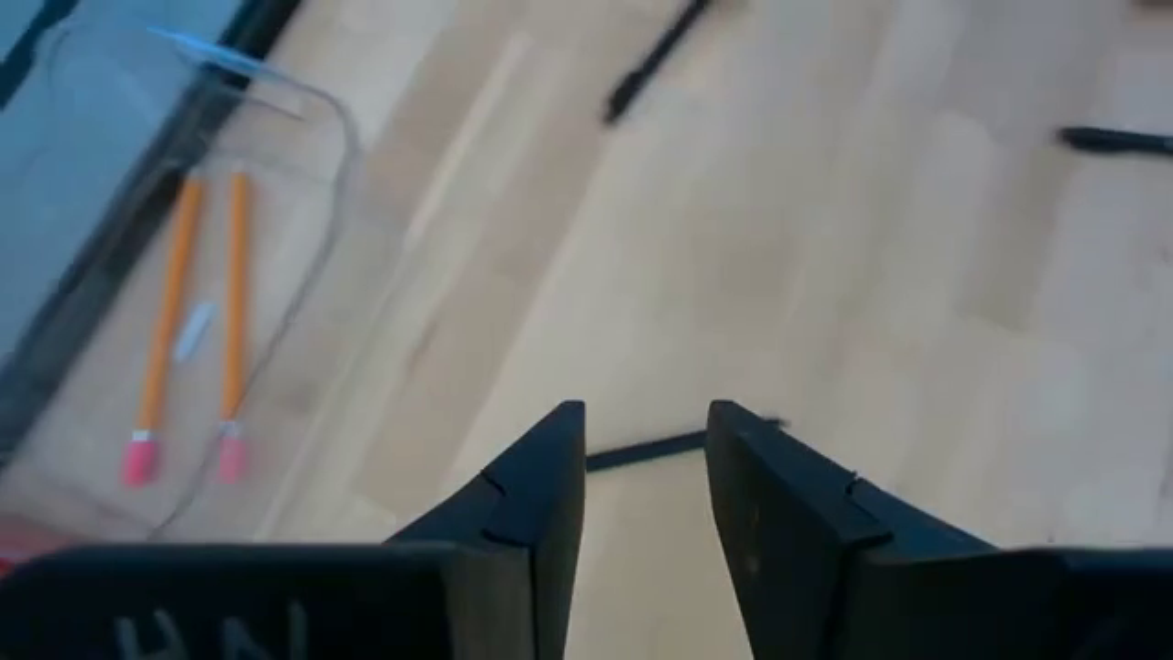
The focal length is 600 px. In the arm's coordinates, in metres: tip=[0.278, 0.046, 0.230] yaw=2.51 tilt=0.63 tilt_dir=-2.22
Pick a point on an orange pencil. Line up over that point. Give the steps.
Orange pencil: pixel (143, 442)
Where the gripper would land: (604, 484)
Gap right in the image ≈ -0.267 m
Gap up in the image ≈ 0.023 m
Image right, in the arm's axes = (cos(yaw), sin(yaw)) = (cos(2.51), sin(2.51)) = (-0.807, 0.590)
Image up, in the arm's axes = (-sin(yaw), cos(yaw)) = (-0.590, -0.807)
Move = gap right · image right + gap up · image up = -0.267 · (-0.807, 0.590) + 0.023 · (-0.590, -0.807) = (0.202, -0.176) m
Goal = tip + move = (0.278, 0.046) + (0.202, -0.176) = (0.480, -0.130) m
Distance to move = √(0.202² + (-0.176)²) = 0.268 m
Lined up before the move (within 0.02 m)? 0.268 ≥ 0.02, so no
